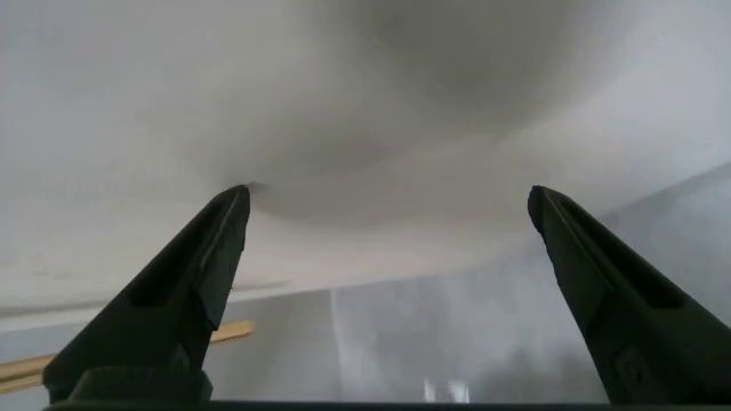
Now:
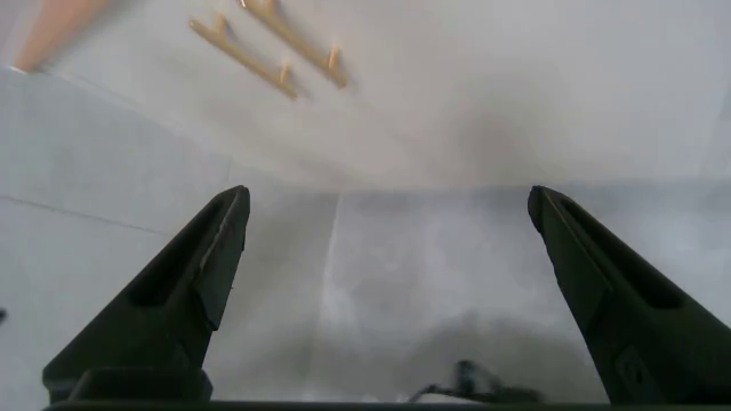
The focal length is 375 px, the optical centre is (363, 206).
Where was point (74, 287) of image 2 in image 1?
out of view
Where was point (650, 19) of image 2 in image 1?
out of view
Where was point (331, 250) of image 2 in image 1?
[331, 305]
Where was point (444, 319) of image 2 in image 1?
[487, 361]
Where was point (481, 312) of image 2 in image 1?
[530, 346]
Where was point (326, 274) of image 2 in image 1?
[333, 335]
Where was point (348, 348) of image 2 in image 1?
out of view
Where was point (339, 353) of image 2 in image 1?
out of view
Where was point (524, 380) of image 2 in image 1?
out of view
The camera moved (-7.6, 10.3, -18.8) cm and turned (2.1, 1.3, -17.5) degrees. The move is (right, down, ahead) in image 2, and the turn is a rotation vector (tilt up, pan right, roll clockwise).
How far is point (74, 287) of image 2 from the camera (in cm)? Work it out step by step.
Match in image 1: out of view, so can't triangulate
Depth by eye ≈ 62.4 cm
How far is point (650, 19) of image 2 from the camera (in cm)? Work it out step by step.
Match in image 1: out of view, so can't triangulate
Depth by eye ≈ 28.1 cm
